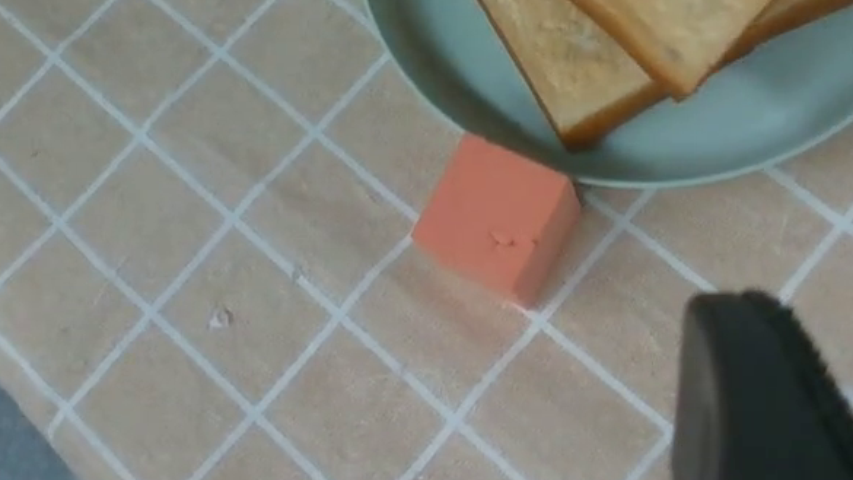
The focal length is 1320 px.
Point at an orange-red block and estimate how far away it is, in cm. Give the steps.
Location: (495, 231)
Endpoints: (436, 186), (564, 253)
Apparent size = √((564 - 436)² + (253 - 186)²) = 144 px
Real size ≈ 4.4 cm
Distance from the camera = focal length · real size / apparent size = 1320 · 4.4 / 144 = 40.3 cm
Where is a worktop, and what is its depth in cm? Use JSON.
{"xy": [45, 108], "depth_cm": 46.3}
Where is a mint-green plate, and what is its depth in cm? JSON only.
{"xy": [774, 108], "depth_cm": 40.2}
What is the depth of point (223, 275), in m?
0.425
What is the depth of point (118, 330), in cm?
42.6
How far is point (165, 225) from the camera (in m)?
0.436
